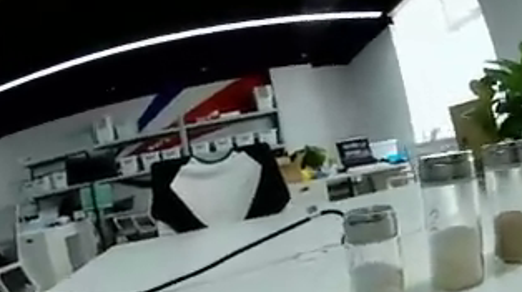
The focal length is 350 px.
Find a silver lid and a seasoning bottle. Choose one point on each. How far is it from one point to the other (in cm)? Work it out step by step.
Silver lid: at (374, 223), depth ~ 25.7 cm
Seasoning bottle: at (448, 173), depth ~ 26.5 cm
Difference in the image plane ~ 8.0 cm
Depth difference = 26.5 - 25.7 = 0.8 cm
Straight-line distance = sqrt(difference in the image plane**2 + depth difference**2) = sqrt(8.0**2 + 0.8**2) = 8.0 cm
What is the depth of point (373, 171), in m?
3.106
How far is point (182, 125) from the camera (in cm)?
498.4
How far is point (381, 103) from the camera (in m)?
4.662
